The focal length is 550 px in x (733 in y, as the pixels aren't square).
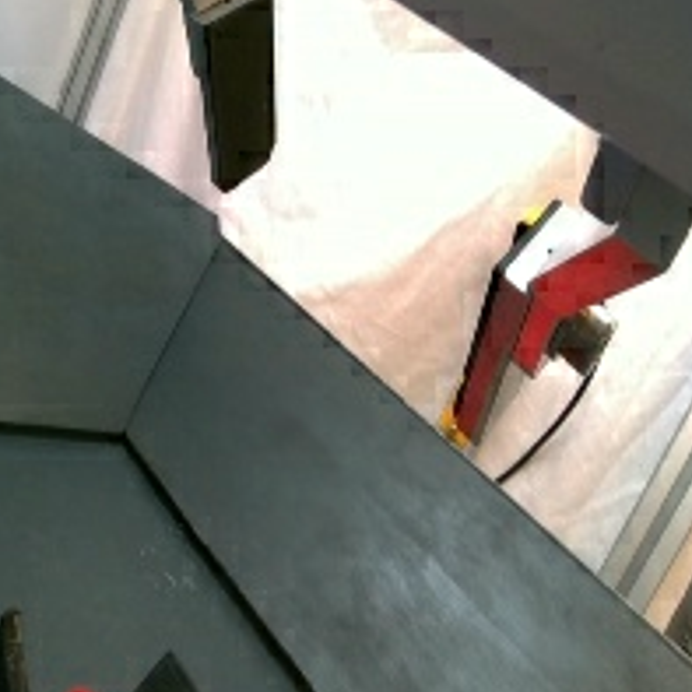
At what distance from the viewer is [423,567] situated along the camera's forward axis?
0.416m

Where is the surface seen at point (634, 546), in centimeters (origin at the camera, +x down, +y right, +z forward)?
(12.6, 23.9, 46.5)

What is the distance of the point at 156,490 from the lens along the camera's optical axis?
0.451 metres

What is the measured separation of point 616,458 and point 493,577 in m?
0.174

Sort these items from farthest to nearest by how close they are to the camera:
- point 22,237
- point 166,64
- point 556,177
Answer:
point 166,64 → point 556,177 → point 22,237

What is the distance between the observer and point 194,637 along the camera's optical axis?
34.6 centimetres

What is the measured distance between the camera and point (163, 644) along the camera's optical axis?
324mm

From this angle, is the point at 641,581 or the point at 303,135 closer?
the point at 641,581

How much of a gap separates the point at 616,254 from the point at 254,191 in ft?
2.193

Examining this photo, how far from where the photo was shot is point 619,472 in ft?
1.668

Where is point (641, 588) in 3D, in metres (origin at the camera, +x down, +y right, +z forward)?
(0.149, 0.241, 0.455)

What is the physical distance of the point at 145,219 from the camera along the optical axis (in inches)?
20.94

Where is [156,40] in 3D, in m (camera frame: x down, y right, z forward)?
(-0.361, -0.299, 0.861)

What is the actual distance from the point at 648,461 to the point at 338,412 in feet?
0.907

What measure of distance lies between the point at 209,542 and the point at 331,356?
18.3 centimetres

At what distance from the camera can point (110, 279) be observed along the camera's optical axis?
0.480 m

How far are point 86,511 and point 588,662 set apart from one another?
14.26 inches

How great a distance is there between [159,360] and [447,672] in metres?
0.330

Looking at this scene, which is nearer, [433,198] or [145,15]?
[433,198]

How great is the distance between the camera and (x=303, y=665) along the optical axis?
370 millimetres

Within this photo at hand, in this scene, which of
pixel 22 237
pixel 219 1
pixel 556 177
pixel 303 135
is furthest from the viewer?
pixel 303 135

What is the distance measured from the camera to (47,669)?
0.261m

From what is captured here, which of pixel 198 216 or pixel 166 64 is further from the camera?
pixel 166 64
